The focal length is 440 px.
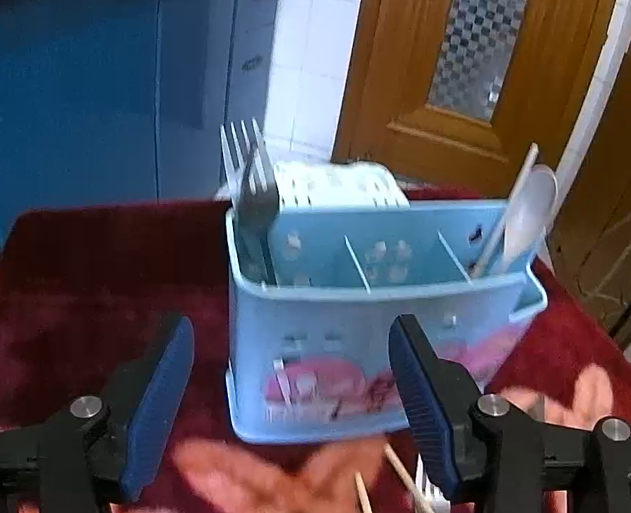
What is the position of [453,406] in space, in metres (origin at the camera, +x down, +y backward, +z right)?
(0.031, -0.081, 0.028)

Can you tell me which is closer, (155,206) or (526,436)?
(526,436)

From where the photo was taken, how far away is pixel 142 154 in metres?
0.89

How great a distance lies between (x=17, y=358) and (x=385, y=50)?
1.50m

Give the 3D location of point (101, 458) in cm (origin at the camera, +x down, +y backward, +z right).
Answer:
(3.7, -6.5, -3.7)

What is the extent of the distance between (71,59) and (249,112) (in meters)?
0.97

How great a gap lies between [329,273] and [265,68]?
4.743 feet

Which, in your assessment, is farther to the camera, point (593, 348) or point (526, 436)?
point (593, 348)

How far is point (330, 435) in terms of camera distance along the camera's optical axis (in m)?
0.28

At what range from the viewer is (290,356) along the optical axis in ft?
0.69

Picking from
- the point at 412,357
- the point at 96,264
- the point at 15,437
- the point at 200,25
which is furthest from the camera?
the point at 200,25

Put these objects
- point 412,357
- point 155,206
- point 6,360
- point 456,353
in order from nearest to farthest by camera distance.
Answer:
1. point 412,357
2. point 456,353
3. point 6,360
4. point 155,206

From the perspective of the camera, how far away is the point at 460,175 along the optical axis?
1643mm

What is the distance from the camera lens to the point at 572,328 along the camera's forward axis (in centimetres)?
39.3

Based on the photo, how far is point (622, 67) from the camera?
1088 mm

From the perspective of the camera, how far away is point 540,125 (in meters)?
1.43

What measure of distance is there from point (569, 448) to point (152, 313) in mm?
320

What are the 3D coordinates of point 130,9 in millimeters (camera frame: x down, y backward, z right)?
(-442, -642, -335)

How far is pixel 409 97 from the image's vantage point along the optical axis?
151.7 centimetres

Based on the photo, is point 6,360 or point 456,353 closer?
point 456,353

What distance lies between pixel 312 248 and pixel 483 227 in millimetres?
116

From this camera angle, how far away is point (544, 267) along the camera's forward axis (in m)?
0.46

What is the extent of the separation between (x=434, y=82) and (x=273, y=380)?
1494 millimetres
